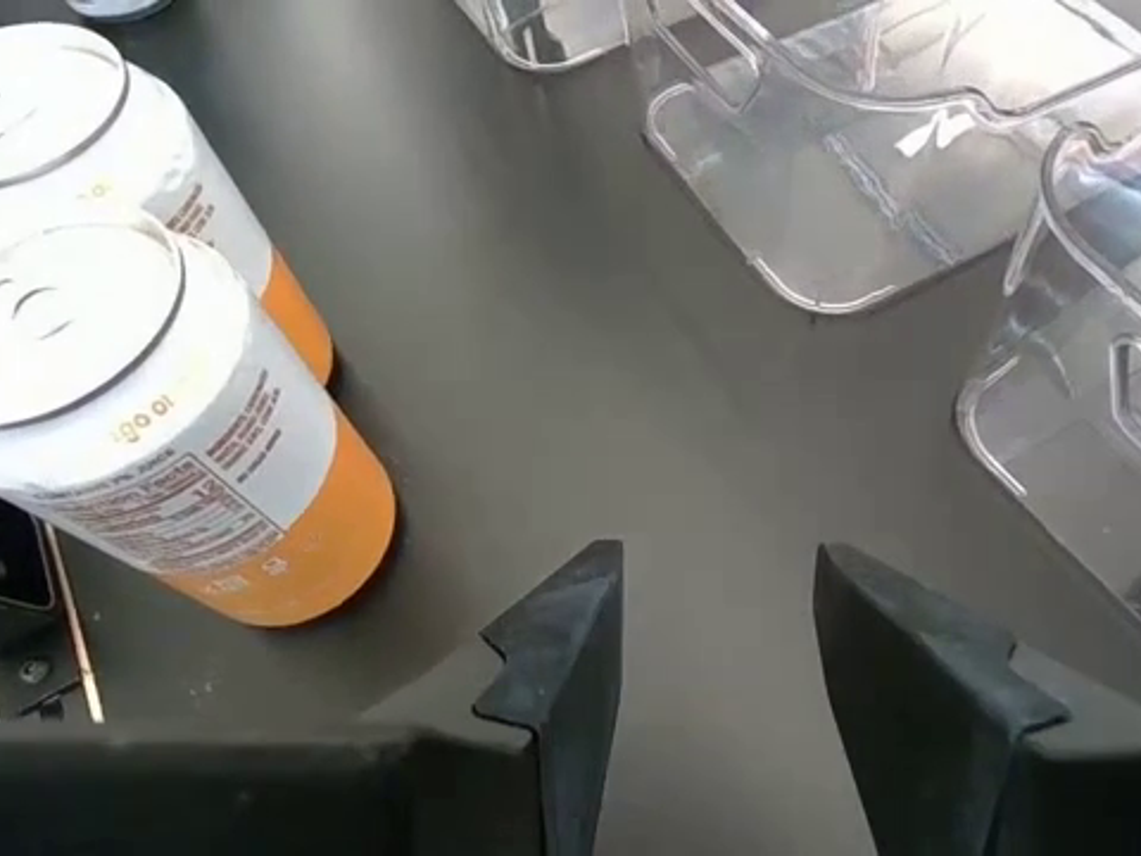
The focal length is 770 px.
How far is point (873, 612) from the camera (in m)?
0.083
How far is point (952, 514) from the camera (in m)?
0.254
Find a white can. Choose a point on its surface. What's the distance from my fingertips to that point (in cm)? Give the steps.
Where the fingertips would meet: pixel (724, 563), depth ~ 10.9 cm
White can: pixel (110, 391), depth ~ 14.4 cm
Forward = object depth - fingertip depth = 14.4 - 10.9 = 3.5 cm
Right of the fingertips ~ -11.2 cm
Down from the fingertips ~ -2.6 cm
Distance = sqrt(forward**2 + right**2 + down**2) = sqrt(3.5**2 + (-11.2)**2 + (-2.6)**2) = 12.0 cm
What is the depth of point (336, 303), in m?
0.305
